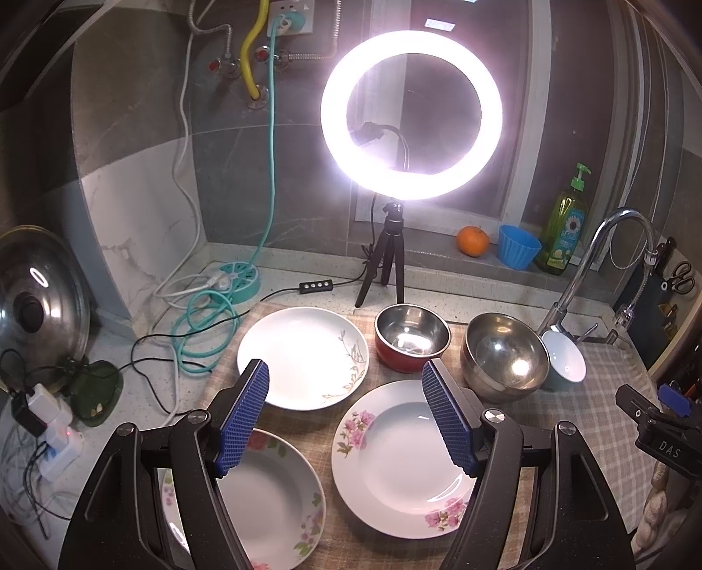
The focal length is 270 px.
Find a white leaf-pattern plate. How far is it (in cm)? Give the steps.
Pixel: (303, 358)
Edge pixels: (237, 359), (368, 359)
Span in the image = 368 − 237 = 131 px
Physical span ≈ 17.9 cm
Distance from the camera = focal length × physical span / span in the image = 270 × 17.9 / 131 = 36.9 cm
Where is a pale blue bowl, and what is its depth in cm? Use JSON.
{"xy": [566, 360], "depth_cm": 34.2}
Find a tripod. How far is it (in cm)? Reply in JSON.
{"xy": [394, 231], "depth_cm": 43.9}
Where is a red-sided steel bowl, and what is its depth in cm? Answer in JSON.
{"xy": [413, 338], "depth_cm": 40.6}
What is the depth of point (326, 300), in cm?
53.9
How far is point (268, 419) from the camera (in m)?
0.304
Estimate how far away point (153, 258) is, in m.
0.429
